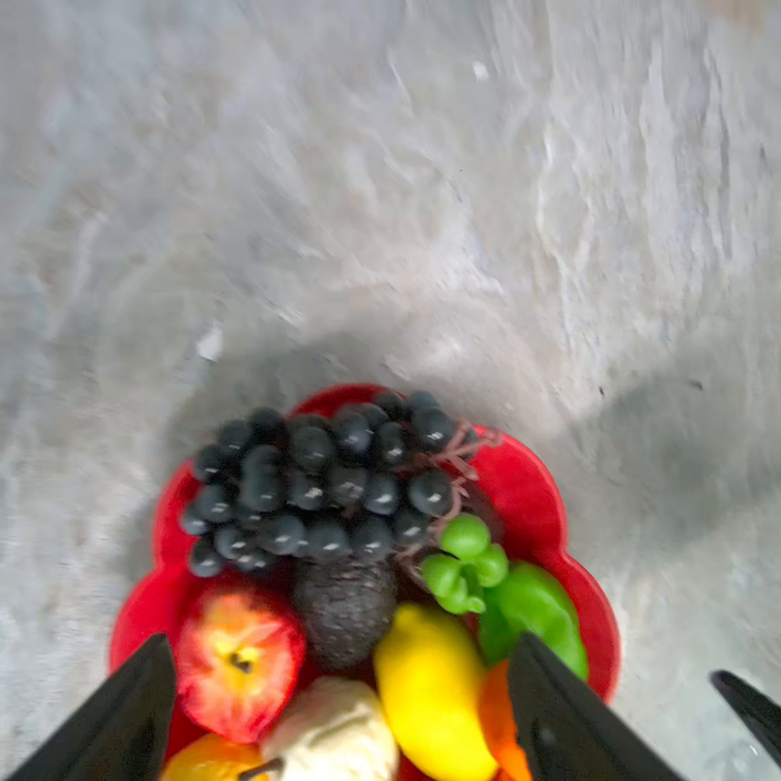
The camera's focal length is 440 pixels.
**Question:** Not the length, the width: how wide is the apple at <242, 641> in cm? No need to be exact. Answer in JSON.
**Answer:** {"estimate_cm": 6}

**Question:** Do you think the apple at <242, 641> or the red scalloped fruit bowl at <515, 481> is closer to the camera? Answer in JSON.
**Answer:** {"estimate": "apple"}

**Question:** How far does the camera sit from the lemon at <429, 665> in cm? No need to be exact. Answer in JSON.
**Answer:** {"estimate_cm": 21}

